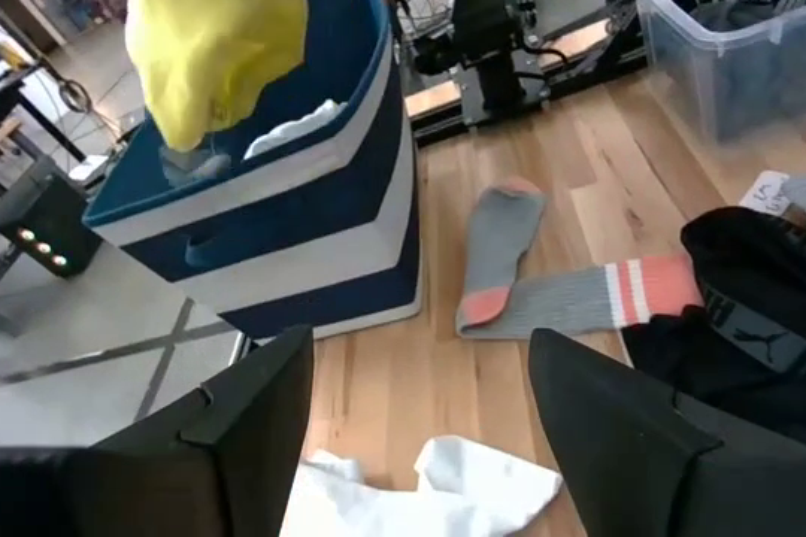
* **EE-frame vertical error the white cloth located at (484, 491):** 24.7 cm down
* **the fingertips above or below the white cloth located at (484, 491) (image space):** above
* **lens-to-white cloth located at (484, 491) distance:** 39.4 cm
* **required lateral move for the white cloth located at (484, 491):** right
